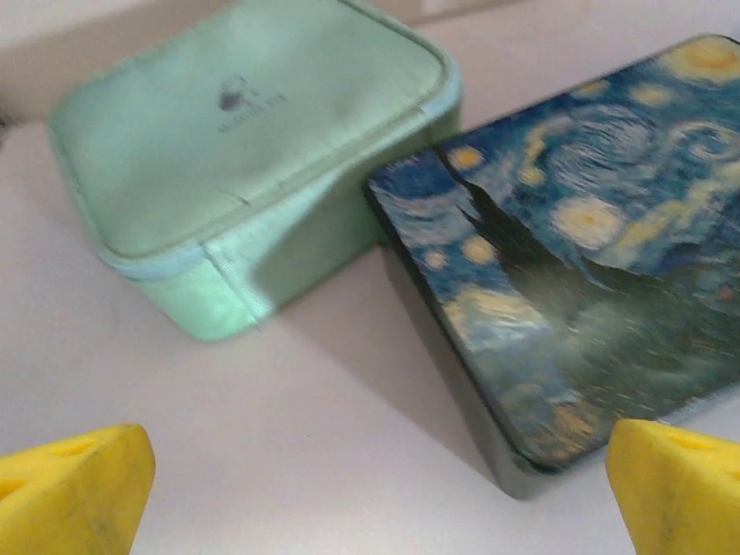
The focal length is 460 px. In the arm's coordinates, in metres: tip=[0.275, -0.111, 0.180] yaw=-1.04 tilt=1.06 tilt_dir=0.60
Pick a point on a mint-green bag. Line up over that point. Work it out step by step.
Mint-green bag: pixel (216, 156)
Where the gripper would land: (421, 533)
Gap right in the picture ≈ -0.108 m
Gap up in the picture ≈ 0.197 m
Picture right, in the arm's axes = (cos(yaw), sin(yaw)) = (cos(-1.04), sin(-1.04)) = (0.506, -0.862)
Picture up, in the arm's axes = (-sin(yaw), cos(yaw)) = (0.862, 0.506)
Move = gap right × picture right + gap up × picture up = -0.108 × (0.506, -0.862) + 0.197 × (0.862, 0.506) = (0.115, 0.193) m
Goal = tip + move = (0.275, -0.111) + (0.115, 0.193) = (0.390, 0.082) m
Length of the move = √(0.115² + 0.193²) = 0.225 m
Lined up already (within 0.02 m)? 0.225 ≥ 0.02, so no
